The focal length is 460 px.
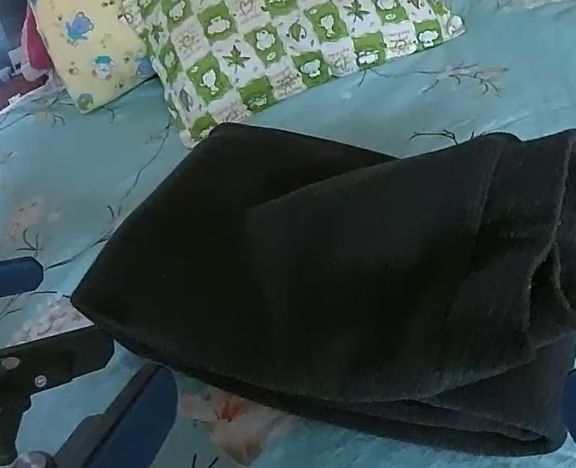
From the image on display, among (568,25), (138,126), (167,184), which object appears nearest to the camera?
(167,184)

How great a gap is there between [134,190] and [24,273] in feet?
0.665

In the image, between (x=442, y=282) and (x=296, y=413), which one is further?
(x=296, y=413)

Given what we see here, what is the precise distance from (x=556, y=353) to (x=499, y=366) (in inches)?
1.39

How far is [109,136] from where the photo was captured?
0.530m

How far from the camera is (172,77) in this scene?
1.573ft

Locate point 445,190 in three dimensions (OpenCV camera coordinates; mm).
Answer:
(61, -17, 171)

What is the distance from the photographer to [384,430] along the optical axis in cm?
17.8

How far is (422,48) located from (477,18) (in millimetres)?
75

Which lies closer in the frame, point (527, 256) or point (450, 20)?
point (527, 256)

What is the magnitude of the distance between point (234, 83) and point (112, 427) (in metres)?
0.424

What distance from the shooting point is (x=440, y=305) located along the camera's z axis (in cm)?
14.9

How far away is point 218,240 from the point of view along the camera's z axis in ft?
0.730

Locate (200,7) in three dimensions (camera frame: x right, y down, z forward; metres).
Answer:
(-0.106, -0.250, 0.467)

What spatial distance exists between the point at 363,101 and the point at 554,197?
298mm

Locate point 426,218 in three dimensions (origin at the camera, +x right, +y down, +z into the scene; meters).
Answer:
(0.053, -0.006, 0.171)

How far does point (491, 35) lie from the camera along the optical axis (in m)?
0.431

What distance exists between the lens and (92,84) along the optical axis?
52.8cm

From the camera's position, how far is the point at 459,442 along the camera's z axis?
0.161 m

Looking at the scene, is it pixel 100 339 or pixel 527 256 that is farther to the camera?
pixel 100 339

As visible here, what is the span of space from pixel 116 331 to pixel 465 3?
505 millimetres

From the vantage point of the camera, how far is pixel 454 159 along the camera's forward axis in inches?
6.86

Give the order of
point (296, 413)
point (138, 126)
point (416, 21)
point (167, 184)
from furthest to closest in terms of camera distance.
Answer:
point (138, 126) → point (416, 21) → point (167, 184) → point (296, 413)
